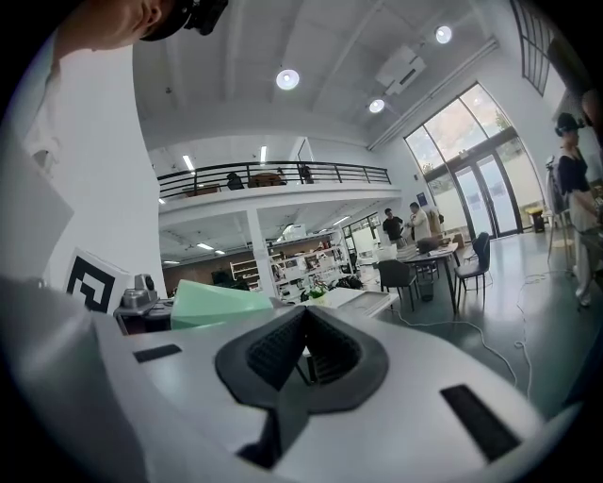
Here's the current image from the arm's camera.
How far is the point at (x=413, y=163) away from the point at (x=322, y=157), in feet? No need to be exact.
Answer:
11 ft
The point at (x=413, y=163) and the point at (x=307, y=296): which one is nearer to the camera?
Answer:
The point at (x=307, y=296)
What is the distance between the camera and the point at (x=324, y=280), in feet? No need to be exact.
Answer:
11 ft
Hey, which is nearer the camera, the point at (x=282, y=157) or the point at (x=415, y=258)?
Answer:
The point at (x=415, y=258)
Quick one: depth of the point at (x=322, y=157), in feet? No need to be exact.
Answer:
14 ft
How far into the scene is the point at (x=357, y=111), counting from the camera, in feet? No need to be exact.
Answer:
14 ft
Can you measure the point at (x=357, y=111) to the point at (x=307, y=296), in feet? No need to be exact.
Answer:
21 ft
